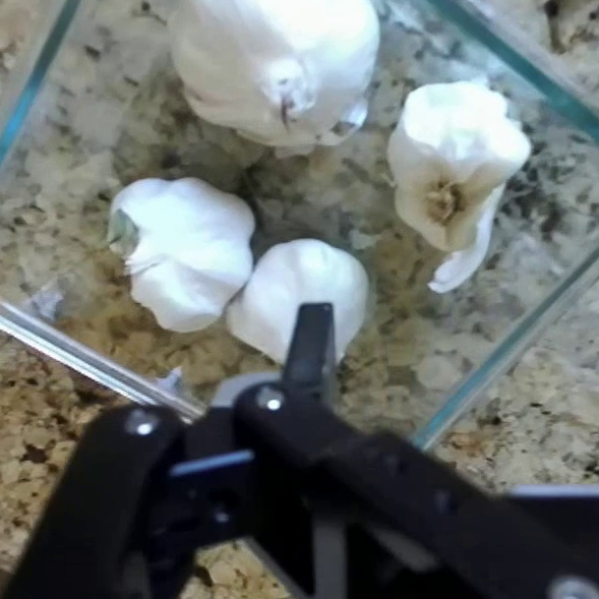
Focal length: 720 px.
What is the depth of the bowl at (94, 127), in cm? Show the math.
True size: about 21.6 cm
Opposite edges: (33, 45), (557, 314)
Apparent size = sqrt((557 - 33)^2 + (314 - 45)^2) = 589 px
Distance from the camera = focal length * true size / apparent size = 720 * 21.6 / 589 = 26.4 cm
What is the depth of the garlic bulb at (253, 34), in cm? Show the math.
True size: about 6.1 cm
Opposite edges: (171, 20), (375, 55)
Apparent size = sqrt((375 - 171)^2 + (55 - 20)^2) = 207 px
Distance from the camera = focal length * true size / apparent size = 720 * 6.1 / 207 = 21.2 cm
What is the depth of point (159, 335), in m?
0.301
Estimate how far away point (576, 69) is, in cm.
24.7
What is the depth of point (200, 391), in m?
0.313
